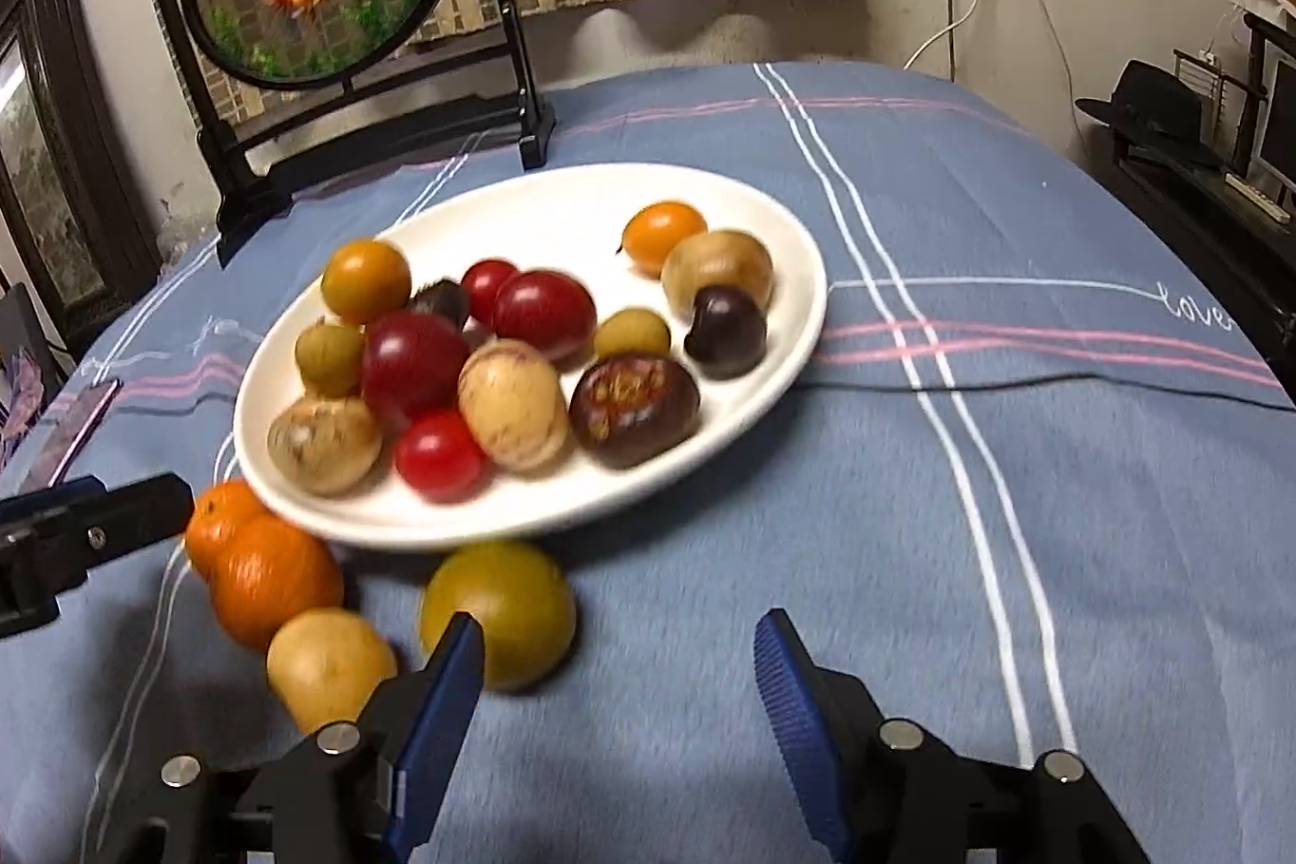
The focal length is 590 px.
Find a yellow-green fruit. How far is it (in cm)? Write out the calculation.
Position in the image: (517, 594)
Endpoints: (434, 574), (567, 649)
Span in pixels = √((567 - 434)² + (649 - 574)²) = 153 px
Real span ≈ 3.8 cm
Depth = focal length × real span / span in pixels = 590 × 3.8 / 153 = 14.7 cm
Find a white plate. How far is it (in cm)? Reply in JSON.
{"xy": [564, 217], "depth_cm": 30.4}
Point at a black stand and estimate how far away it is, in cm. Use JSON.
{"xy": [253, 200], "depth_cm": 48.9}
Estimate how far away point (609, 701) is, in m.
0.14
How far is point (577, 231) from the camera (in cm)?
29.7
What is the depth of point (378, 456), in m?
0.21
